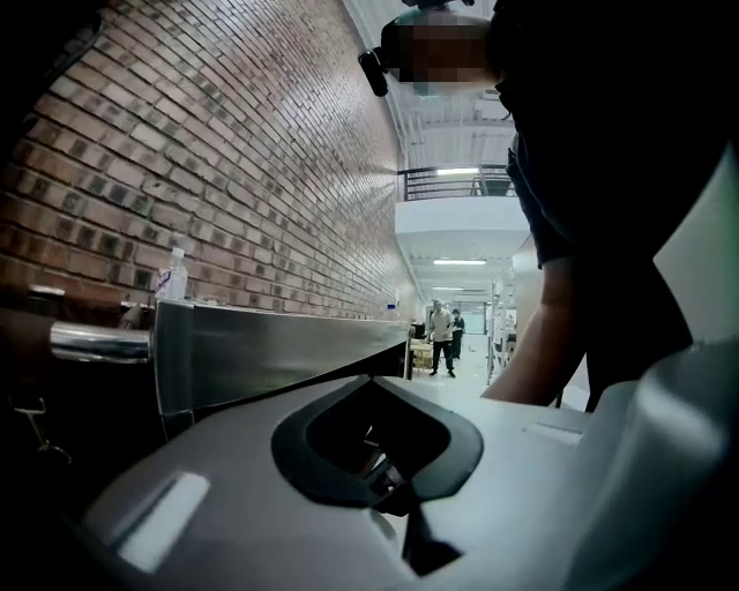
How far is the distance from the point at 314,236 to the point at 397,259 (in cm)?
228.8

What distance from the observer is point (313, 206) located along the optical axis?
89.6cm

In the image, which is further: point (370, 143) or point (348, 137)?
point (370, 143)

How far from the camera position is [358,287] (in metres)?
1.527

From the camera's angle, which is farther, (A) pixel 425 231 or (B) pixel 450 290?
(B) pixel 450 290

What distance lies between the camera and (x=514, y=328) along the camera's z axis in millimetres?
2135

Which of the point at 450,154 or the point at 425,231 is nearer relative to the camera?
the point at 425,231

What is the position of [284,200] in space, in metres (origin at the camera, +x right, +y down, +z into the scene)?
(-0.389, -0.428, 0.701)

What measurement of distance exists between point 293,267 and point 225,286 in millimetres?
344

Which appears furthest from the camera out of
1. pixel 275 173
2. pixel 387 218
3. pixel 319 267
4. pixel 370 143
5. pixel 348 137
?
pixel 387 218

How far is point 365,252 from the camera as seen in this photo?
64.87 inches

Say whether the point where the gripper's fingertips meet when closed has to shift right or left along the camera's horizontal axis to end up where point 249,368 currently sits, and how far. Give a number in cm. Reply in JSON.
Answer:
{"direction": "left", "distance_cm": 11.2}

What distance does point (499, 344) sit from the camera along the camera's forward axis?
94.81 inches

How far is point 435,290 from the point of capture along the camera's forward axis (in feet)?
16.728

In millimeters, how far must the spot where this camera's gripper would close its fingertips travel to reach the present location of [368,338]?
249

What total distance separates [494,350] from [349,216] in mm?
3110

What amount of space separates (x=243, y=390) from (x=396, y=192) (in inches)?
137.90

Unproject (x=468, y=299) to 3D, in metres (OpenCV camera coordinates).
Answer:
(2.914, 0.190, 4.742)

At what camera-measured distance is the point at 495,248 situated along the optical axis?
2.890 meters

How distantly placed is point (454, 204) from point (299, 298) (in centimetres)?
282.0

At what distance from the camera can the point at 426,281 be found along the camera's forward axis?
5062mm

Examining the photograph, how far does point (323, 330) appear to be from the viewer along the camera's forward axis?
0.730 ft

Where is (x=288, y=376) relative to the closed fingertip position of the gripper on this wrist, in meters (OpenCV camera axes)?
(-0.095, 0.037, 0.057)

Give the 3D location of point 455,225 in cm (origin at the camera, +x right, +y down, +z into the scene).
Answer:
(134.6, -105.7, 246.7)

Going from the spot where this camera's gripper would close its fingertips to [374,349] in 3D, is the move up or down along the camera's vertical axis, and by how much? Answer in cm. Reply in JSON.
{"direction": "down", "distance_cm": 7.5}

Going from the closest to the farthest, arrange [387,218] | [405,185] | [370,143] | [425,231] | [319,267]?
[319,267]
[370,143]
[387,218]
[425,231]
[405,185]

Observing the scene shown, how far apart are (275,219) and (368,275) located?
1.172 meters
